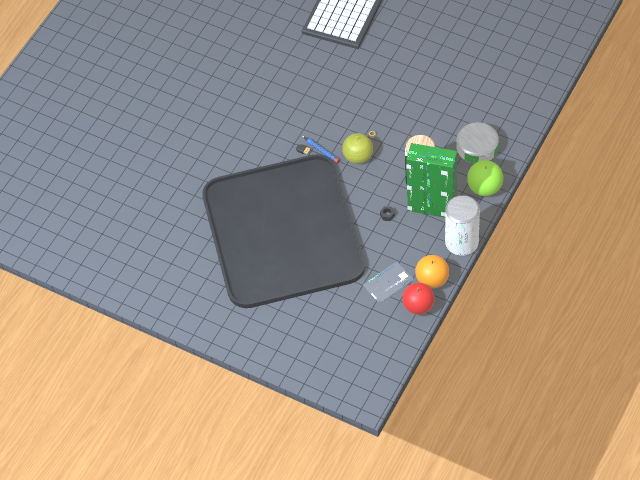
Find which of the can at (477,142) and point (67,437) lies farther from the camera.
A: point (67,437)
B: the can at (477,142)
A
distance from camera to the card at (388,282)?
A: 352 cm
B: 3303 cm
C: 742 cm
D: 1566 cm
A
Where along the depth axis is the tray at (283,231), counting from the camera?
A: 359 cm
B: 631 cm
A
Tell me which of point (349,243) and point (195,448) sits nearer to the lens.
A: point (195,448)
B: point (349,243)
B
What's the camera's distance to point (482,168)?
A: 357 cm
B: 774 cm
A
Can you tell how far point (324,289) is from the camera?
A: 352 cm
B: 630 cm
A
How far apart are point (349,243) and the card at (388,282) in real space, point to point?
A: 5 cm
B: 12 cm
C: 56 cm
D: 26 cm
B
